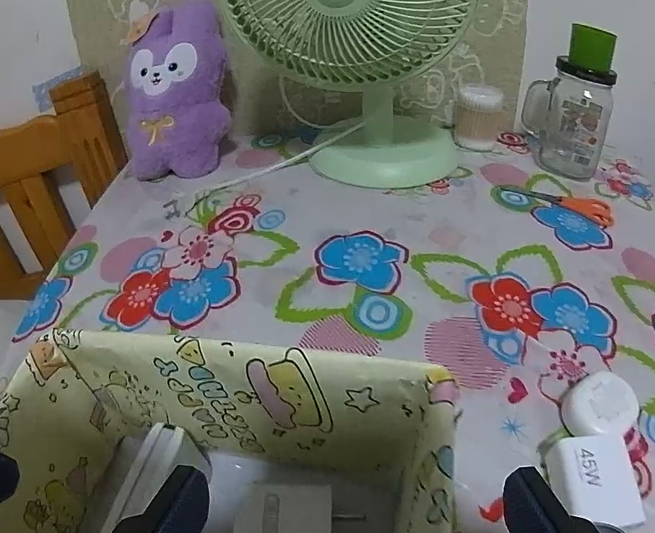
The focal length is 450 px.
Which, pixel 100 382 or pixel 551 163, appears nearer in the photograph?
pixel 100 382

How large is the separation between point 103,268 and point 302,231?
19.6cm

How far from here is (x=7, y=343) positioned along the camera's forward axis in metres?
0.425

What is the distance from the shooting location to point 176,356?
18.0 cm

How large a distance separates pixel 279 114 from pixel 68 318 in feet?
1.260

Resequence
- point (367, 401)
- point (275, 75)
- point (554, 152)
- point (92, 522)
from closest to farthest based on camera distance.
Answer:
point (367, 401) → point (92, 522) → point (554, 152) → point (275, 75)

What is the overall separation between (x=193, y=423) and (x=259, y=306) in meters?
0.139

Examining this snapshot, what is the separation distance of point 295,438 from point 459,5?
33.9 cm

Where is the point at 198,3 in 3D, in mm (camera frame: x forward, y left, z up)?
(468, 159, 334)

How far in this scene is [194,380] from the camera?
185mm

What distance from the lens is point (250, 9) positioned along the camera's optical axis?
1.121ft

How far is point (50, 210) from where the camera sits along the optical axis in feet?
2.053

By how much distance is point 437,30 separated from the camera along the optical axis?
1.080 feet

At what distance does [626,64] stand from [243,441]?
685 mm

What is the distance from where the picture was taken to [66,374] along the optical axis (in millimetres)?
197

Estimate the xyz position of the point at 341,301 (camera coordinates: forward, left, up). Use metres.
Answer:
(0.331, -0.011, -0.026)

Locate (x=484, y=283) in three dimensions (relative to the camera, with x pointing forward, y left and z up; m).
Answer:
(0.338, -0.124, -0.011)

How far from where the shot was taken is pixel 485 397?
0.256m

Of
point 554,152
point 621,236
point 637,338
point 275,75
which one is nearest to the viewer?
point 637,338

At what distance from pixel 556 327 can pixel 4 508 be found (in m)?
0.363

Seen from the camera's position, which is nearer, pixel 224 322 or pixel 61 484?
pixel 61 484

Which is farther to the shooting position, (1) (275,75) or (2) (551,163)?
(1) (275,75)

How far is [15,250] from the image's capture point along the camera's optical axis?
701mm
